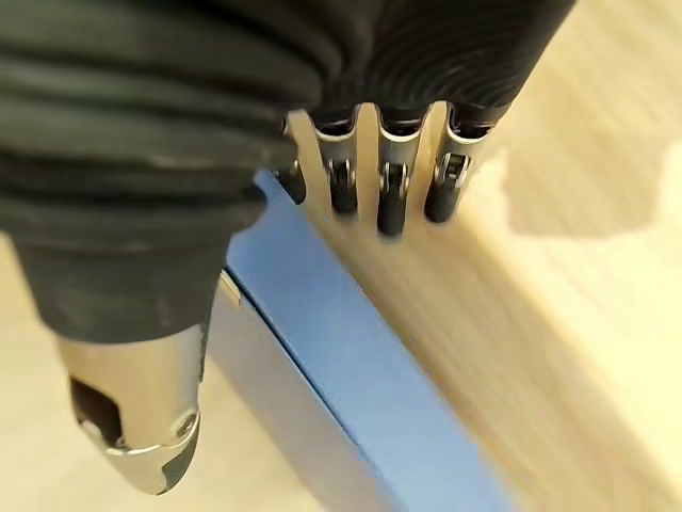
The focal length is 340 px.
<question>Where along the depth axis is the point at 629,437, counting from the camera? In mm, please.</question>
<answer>~159 mm</answer>
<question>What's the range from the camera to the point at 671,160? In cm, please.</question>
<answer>~11.9 cm</answer>
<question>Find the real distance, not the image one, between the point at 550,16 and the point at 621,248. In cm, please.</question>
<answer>~12.2 cm</answer>
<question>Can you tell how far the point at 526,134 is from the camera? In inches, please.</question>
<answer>~5.3 in</answer>
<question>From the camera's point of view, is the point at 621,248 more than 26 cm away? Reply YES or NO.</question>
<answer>NO</answer>
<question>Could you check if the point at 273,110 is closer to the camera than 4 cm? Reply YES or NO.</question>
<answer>NO</answer>
